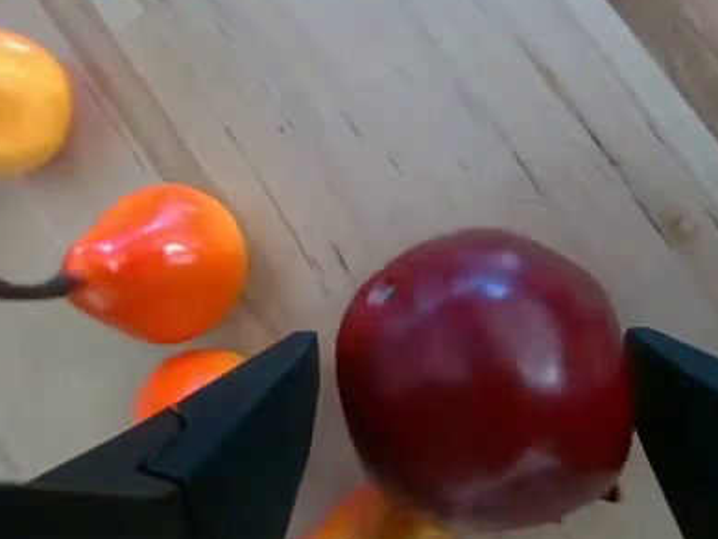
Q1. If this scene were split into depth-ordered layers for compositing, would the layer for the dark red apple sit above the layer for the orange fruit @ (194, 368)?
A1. Yes.

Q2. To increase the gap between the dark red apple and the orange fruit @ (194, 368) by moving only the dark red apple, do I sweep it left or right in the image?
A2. Right.

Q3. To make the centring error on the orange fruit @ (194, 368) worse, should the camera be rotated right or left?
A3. Right.

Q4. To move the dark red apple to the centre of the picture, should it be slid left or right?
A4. Left.

